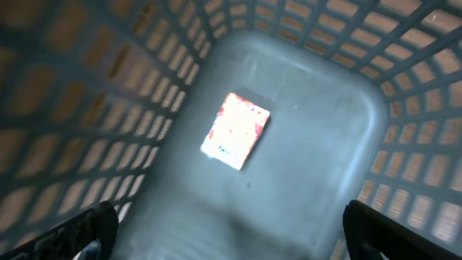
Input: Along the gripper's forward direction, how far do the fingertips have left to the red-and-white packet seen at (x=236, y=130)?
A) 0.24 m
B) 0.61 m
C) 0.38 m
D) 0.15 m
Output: D)
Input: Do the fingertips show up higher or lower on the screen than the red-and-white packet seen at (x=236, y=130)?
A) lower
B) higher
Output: A)
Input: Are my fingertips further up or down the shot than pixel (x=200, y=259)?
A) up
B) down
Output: A)
